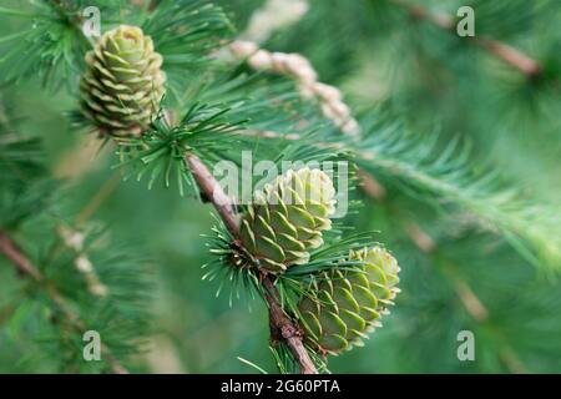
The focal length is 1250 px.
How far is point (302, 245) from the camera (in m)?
0.303
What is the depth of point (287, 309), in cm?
31.3
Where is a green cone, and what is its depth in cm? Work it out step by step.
Pixel: (122, 82)
Edges: (115, 135), (130, 26)
Apparent size = √((130 − 115)² + (135 − 26)²) = 110 px
True size ≈ 2.9 cm
Depth = focal length × true size ÷ apparent size = 1250 × 2.9 ÷ 110 = 33.0 cm
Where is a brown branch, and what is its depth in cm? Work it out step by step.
Pixel: (267, 283)
Edges: (190, 153), (312, 373)
Apparent size = √((312 − 190)² + (373 − 153)²) = 252 px
True size ≈ 6.2 cm
Depth = focal length × true size ÷ apparent size = 1250 × 6.2 ÷ 252 = 30.8 cm
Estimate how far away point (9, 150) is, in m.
0.416
